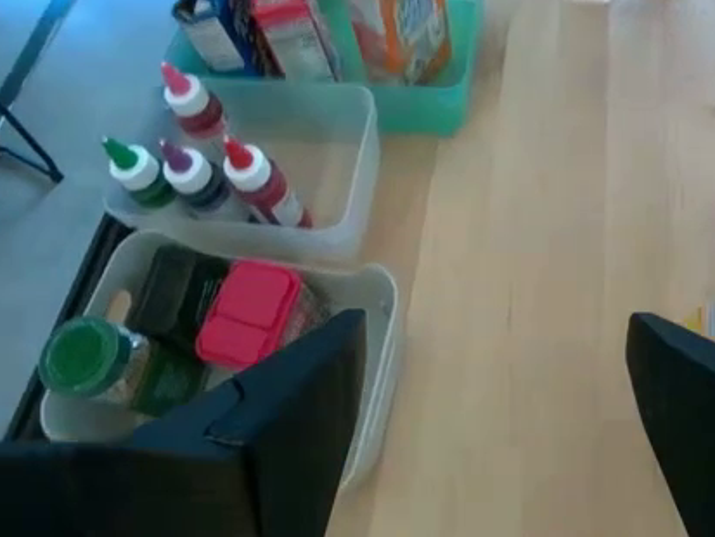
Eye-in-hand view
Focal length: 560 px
<question>If you counted objects on each side of the photo's vertical midline, which side's count, right or left, would leave out the green-lidded jar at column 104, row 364?</question>
<answer>Right.</answer>
<question>In the camera's view, shifting the gripper which way, left or right, would narrow the sideways gap to the green-lidded jar?</question>
<answer>Left.</answer>
